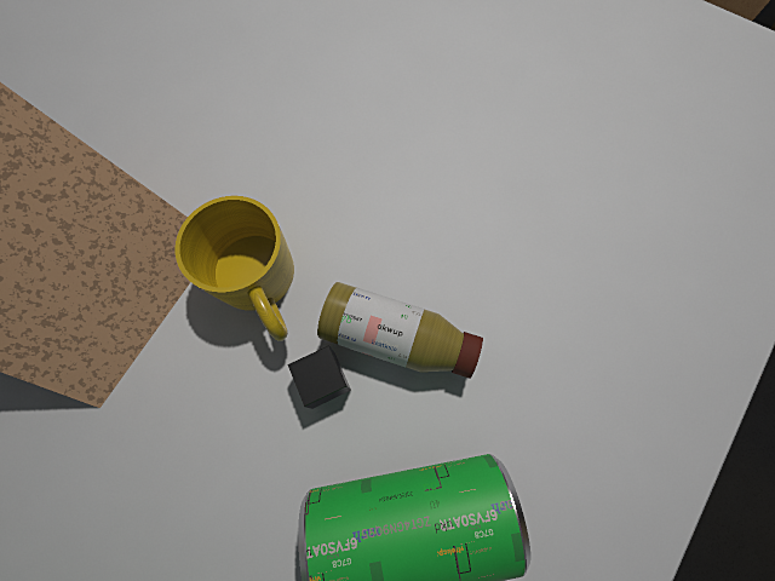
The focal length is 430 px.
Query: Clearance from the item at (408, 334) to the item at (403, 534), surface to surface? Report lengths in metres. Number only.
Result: 0.05
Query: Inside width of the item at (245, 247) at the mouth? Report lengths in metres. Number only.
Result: 0.06
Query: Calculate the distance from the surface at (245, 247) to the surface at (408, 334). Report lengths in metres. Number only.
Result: 0.16
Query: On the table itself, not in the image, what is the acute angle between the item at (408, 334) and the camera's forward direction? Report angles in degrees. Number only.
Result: 69
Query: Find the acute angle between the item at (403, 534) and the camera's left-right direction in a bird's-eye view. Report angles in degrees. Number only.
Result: 10
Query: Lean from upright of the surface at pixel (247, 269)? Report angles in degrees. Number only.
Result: 90
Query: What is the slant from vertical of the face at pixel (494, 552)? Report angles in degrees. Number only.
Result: 69
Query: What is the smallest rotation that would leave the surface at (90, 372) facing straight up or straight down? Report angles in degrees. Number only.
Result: 48
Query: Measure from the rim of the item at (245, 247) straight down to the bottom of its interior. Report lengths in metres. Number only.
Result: 0.05
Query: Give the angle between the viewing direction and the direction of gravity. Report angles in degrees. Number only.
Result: 18
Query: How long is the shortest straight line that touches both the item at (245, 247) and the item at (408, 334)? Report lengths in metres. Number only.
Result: 0.02
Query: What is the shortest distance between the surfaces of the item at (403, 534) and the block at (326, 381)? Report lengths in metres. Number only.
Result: 0.05
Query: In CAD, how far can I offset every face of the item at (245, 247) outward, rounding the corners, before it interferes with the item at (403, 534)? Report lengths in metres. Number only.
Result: 0.10
